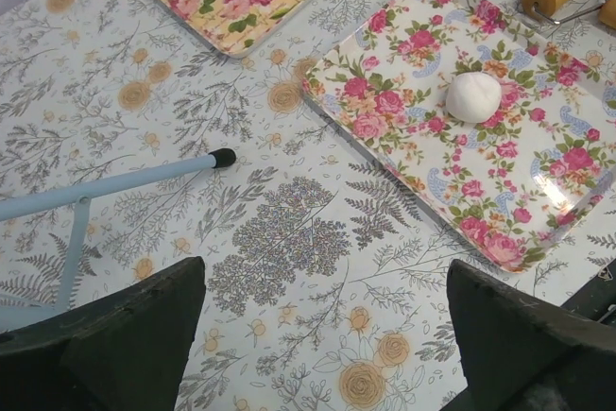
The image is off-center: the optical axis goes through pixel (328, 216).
<question>In inches, what are the coordinates of the dough in a camera-aligned frame (x right, y down, z forward) whose origin is the gripper's fingertip point?</question>
<answer>(5.5, -5.4, 8.9)</answer>
